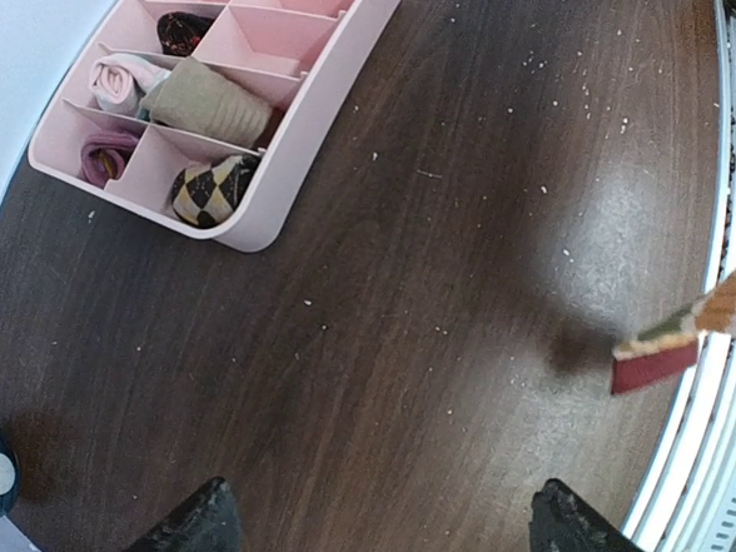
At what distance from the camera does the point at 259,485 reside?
282mm

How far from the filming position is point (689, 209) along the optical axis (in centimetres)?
28.0

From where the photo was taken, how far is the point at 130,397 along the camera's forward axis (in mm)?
306

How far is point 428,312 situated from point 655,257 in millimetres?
187

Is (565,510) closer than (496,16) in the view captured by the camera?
Yes

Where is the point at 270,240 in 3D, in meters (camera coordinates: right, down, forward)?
(-0.071, -0.026, 0.302)

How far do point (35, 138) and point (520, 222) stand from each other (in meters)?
0.401

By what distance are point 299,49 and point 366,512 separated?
366 mm

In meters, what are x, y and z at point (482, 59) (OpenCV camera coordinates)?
(0.097, -0.187, 0.323)

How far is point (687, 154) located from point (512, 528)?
1.126ft

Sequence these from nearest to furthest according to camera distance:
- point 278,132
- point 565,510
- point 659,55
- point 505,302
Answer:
point 565,510 → point 278,132 → point 505,302 → point 659,55

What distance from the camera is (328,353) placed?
0.294m

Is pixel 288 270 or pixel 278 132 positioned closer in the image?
pixel 278 132

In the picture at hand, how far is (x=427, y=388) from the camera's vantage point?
28.2 cm

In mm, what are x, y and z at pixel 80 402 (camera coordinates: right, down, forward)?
(-262, 112, 311)

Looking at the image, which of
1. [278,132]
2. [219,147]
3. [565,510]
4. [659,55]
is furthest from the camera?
[659,55]

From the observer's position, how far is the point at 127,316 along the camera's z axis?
319mm

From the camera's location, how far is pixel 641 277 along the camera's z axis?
27.6cm

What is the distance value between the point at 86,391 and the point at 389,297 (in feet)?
0.928

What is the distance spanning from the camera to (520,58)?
1.048 ft

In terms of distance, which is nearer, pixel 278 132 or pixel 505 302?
pixel 278 132

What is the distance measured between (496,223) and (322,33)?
0.650 feet

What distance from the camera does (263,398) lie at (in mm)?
294
